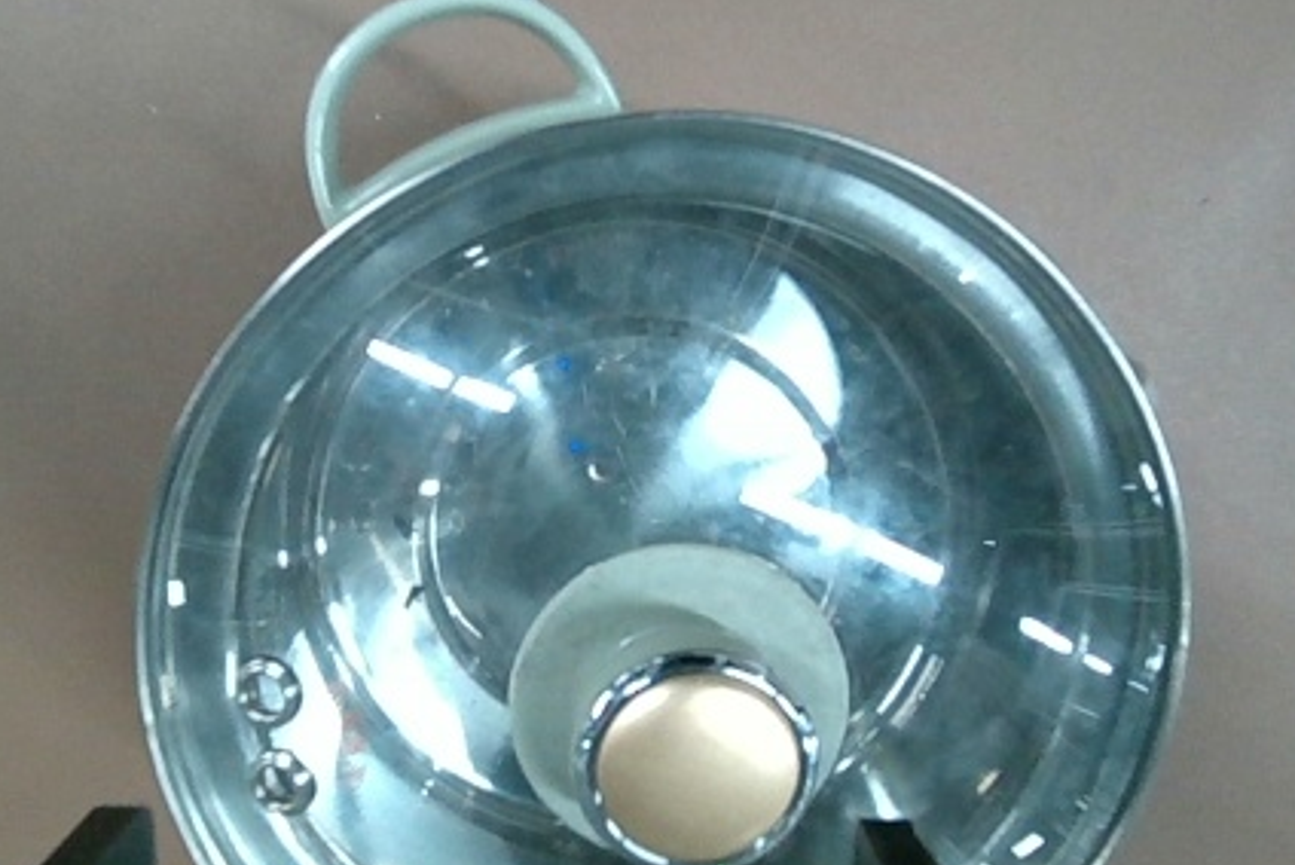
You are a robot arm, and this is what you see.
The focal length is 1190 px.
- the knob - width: 6.1 cm
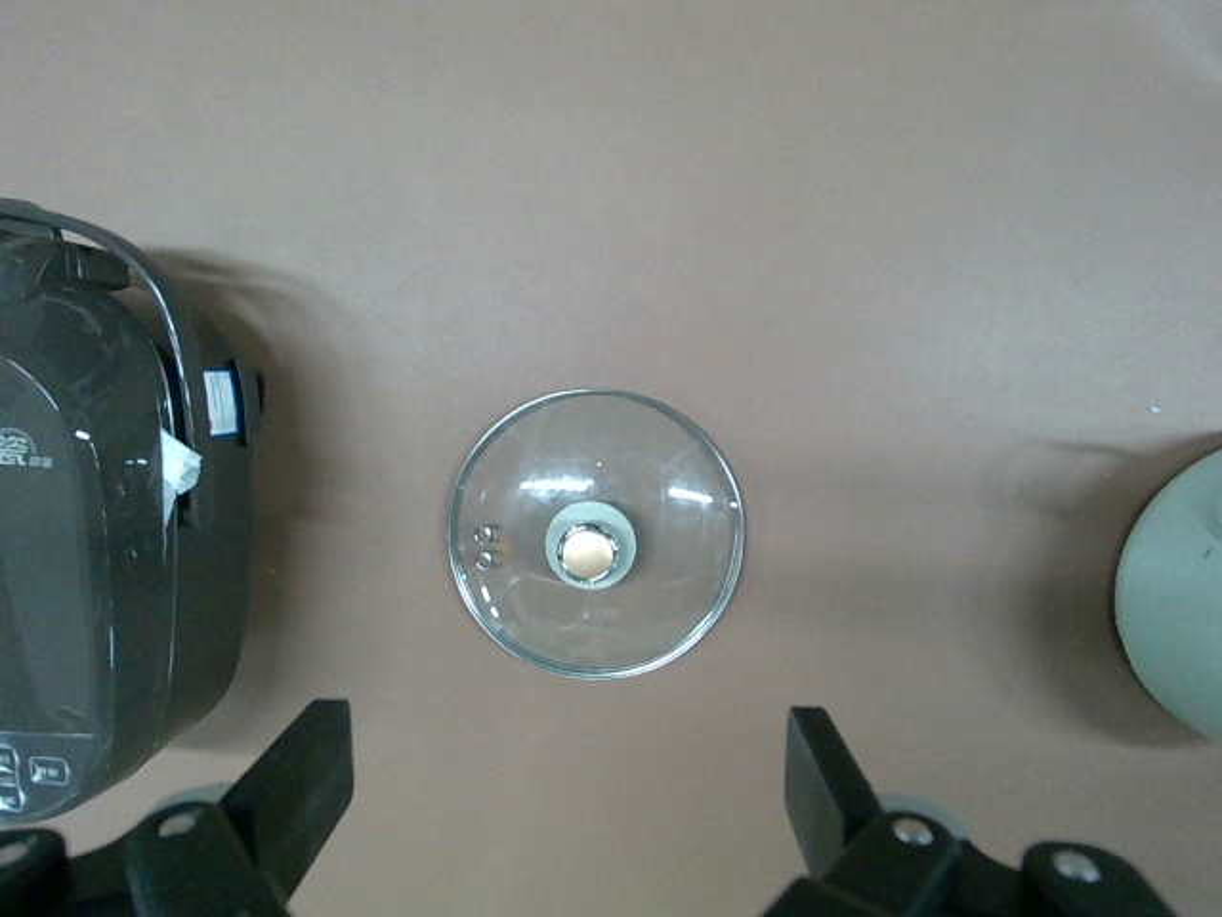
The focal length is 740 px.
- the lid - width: 24.1 cm
